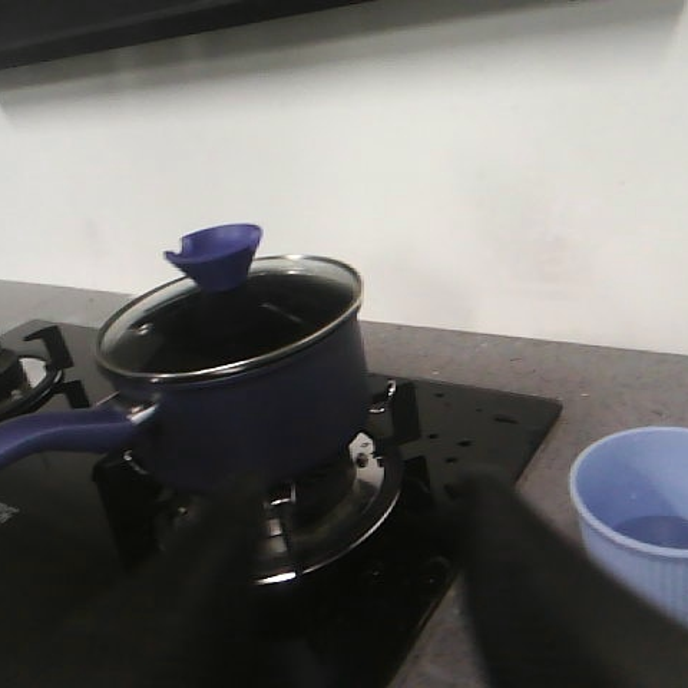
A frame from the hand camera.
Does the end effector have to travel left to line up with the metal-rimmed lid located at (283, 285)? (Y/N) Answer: Y.
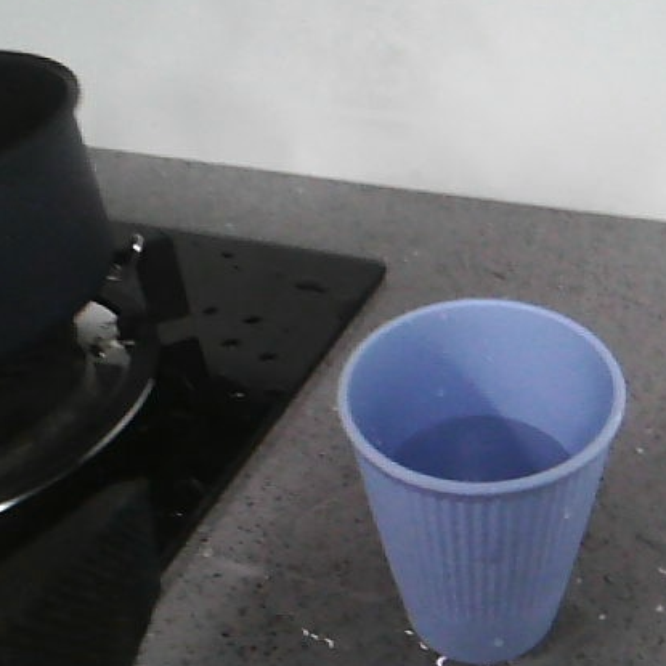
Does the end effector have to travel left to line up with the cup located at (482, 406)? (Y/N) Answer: N.
